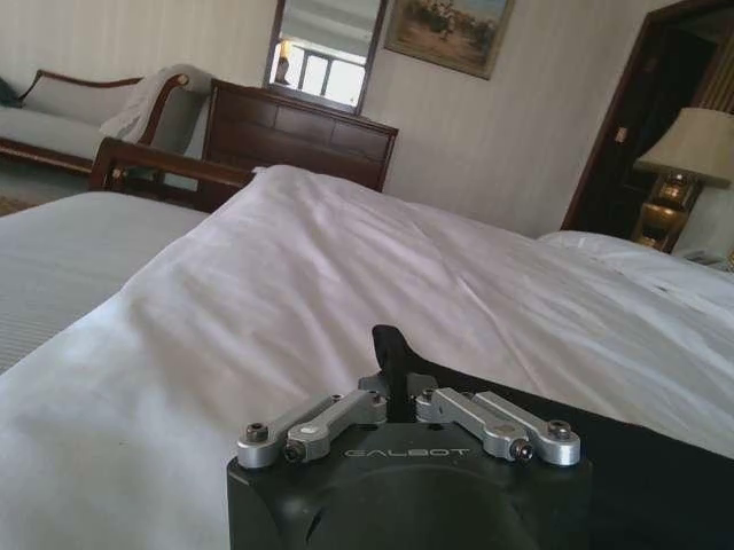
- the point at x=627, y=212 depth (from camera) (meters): 3.4
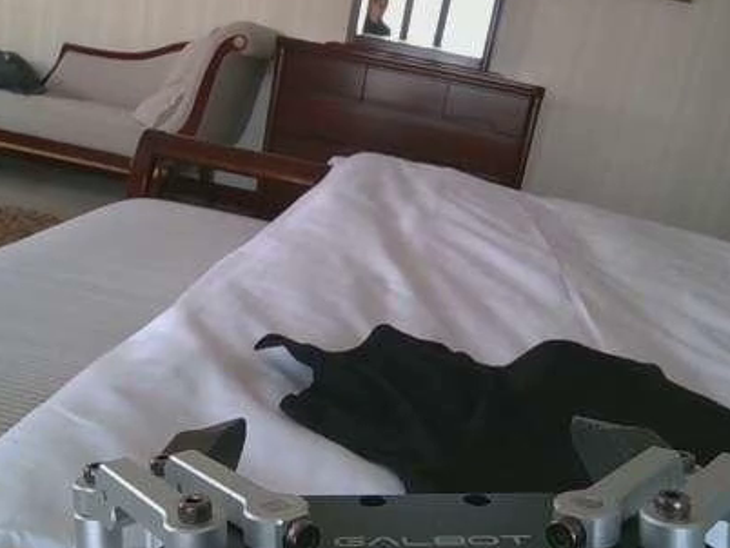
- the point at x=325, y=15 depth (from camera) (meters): 3.5
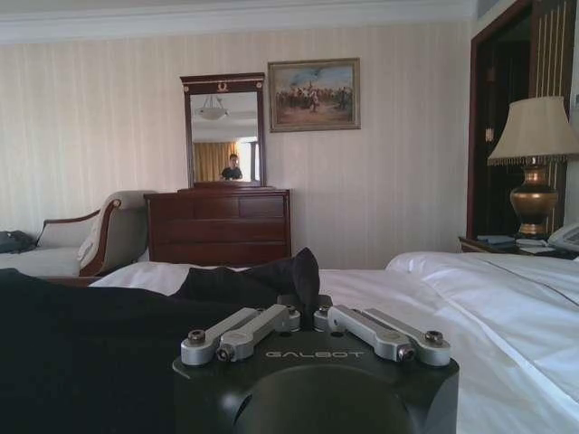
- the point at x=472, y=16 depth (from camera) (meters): 3.0
